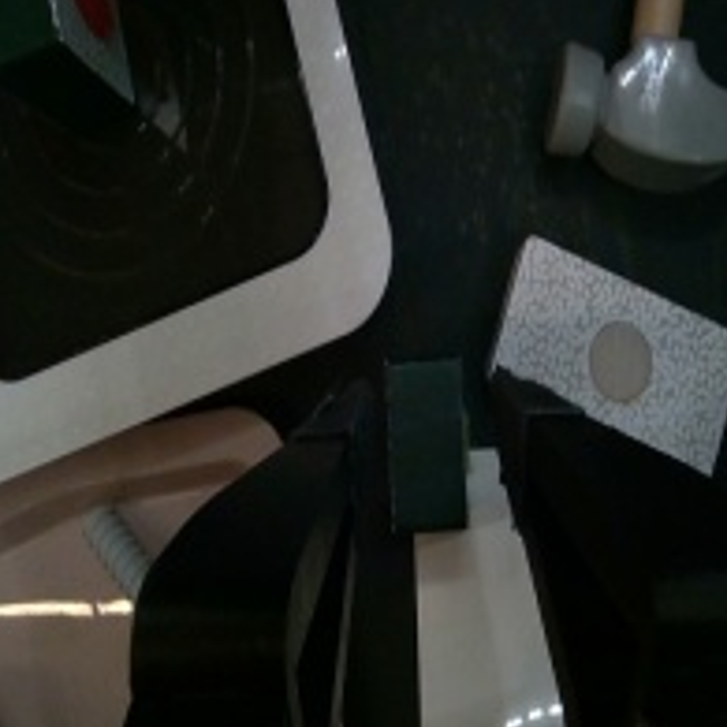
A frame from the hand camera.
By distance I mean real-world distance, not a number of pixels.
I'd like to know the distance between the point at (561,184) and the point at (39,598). approx. 0.223 meters
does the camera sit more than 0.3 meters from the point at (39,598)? nope
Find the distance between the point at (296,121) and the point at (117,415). approx. 0.095 meters
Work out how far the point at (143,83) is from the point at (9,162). approx. 0.052 meters
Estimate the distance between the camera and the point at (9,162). approx. 0.212 meters
